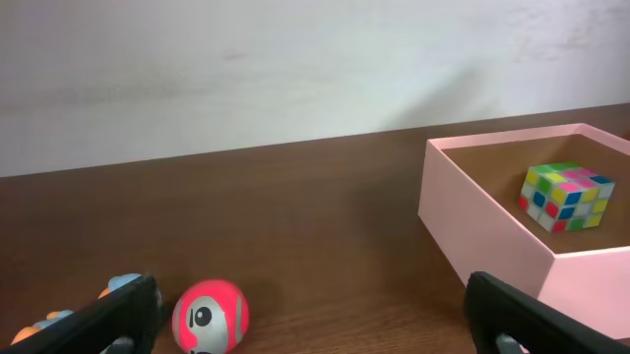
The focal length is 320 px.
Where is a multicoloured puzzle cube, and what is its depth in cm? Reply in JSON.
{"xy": [565, 192], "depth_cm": 31.8}
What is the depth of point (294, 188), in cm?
47.6
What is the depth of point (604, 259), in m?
0.187
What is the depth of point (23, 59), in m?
0.501
